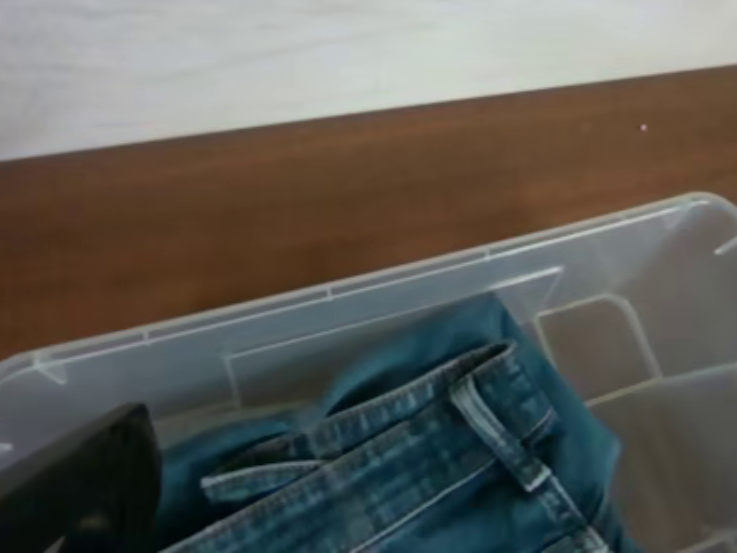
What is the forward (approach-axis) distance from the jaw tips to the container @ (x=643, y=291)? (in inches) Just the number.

11.6

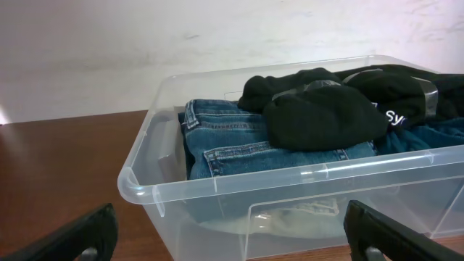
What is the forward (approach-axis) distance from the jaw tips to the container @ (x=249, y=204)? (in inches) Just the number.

3.2

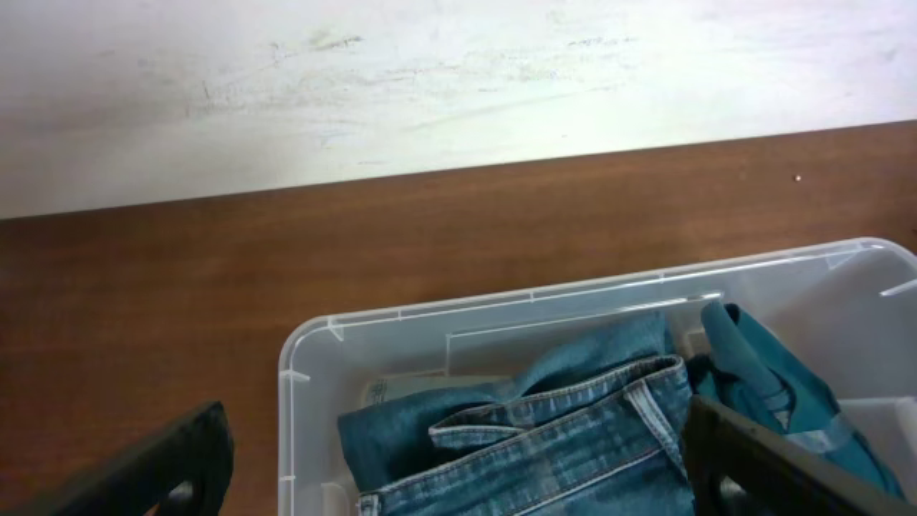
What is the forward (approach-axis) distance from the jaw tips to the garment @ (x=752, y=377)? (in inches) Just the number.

5.3

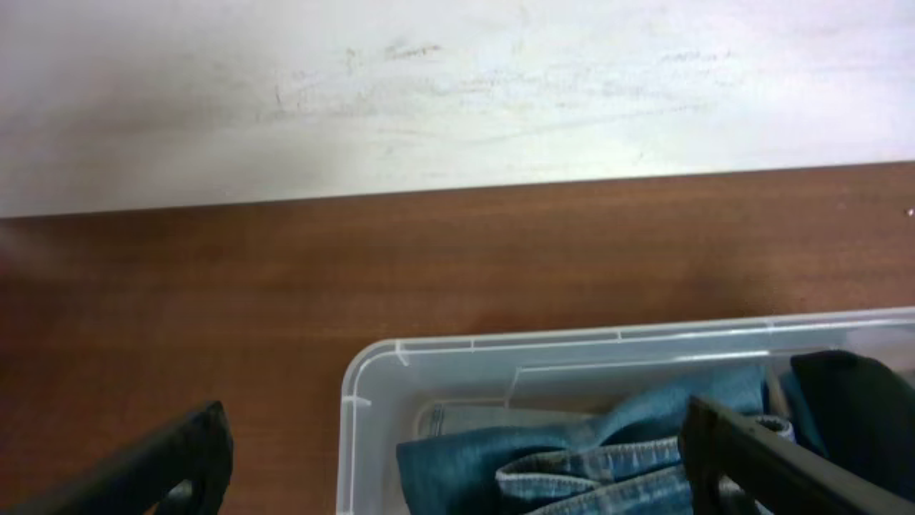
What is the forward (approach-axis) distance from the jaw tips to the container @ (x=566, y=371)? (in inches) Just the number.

6.0

